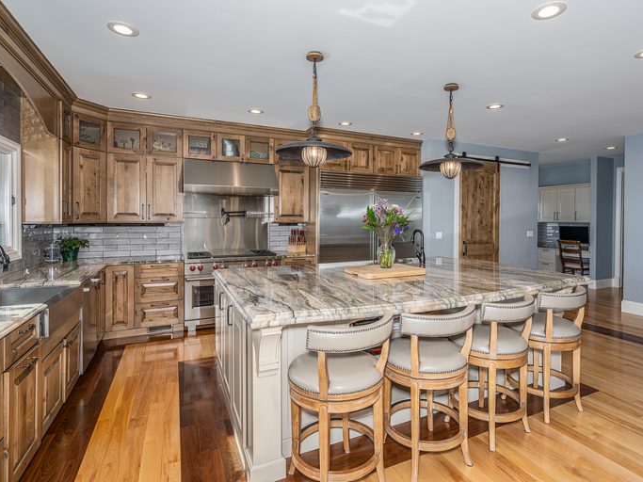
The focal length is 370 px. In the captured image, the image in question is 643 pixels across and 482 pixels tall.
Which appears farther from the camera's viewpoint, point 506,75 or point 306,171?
point 306,171

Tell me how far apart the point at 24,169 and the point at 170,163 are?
143 centimetres

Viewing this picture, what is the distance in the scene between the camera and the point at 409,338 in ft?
7.64

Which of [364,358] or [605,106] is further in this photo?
[605,106]

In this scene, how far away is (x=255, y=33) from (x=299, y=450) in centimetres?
256

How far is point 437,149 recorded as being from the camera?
17.8ft

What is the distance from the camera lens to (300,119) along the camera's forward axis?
4.46 m

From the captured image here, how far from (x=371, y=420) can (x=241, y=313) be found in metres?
1.05

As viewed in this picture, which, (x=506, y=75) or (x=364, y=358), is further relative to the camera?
(x=506, y=75)

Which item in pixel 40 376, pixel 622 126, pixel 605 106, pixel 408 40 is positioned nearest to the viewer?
pixel 40 376

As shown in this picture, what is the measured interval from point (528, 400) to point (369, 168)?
3414 millimetres

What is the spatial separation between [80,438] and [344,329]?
189 centimetres

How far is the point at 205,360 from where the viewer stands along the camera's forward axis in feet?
11.8

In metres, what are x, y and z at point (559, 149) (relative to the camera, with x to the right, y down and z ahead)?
(3.98, -1.53, 6.23)

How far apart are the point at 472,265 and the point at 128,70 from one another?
3.43m

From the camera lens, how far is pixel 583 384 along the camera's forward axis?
3034 mm

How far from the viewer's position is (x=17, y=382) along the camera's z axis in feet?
5.75

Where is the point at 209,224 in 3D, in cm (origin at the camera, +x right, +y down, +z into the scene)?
(-149, -22, 494)

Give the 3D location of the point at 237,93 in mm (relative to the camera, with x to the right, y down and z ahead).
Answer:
(-805, -1414, 3565)

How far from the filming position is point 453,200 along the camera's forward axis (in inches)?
220

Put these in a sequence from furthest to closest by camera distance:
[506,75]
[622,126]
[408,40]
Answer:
[622,126] > [506,75] > [408,40]

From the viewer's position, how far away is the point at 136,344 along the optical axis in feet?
13.1

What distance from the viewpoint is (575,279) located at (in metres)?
2.71
